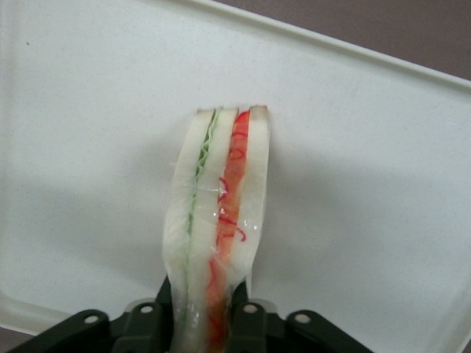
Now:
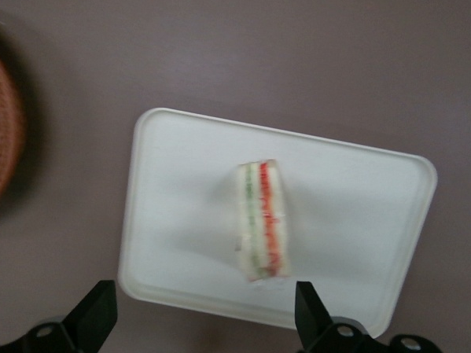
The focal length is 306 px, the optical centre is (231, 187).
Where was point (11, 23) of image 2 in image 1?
out of view
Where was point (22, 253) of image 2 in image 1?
out of view
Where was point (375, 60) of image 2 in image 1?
out of view
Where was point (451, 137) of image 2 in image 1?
out of view
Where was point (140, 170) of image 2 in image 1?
out of view
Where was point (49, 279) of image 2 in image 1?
out of view
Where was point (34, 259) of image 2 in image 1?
out of view
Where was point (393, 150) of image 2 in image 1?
out of view
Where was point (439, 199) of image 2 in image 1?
out of view
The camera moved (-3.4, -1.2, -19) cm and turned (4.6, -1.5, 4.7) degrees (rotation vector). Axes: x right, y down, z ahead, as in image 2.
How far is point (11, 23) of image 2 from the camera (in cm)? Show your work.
Match in image 1: out of view, so can't triangulate
Depth: about 36.8 cm
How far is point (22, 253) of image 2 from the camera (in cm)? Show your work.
Match in image 1: out of view, so can't triangulate
Depth: about 43.2 cm
